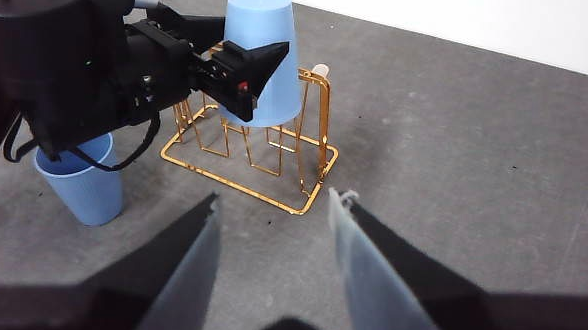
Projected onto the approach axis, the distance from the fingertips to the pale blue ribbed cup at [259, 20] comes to 23.5 centimeters.
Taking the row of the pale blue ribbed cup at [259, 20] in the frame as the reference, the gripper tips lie below it.
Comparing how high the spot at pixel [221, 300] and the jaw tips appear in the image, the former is lower.
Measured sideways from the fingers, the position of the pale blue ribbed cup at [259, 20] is 1.9 centimeters left.
